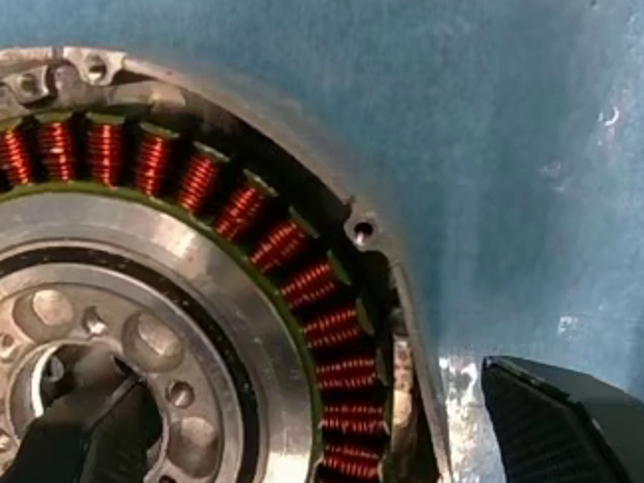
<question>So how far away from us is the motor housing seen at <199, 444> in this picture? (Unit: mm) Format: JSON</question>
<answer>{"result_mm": 102}</answer>
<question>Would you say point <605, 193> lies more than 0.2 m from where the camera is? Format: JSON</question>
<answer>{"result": false}</answer>
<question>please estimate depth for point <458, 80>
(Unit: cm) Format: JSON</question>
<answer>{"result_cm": 11.4}</answer>
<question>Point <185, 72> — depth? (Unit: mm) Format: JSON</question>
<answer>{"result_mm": 91}</answer>
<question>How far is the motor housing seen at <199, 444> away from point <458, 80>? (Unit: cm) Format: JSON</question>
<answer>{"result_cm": 6.2}</answer>
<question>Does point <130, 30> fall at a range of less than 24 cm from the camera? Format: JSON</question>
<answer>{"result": true}</answer>
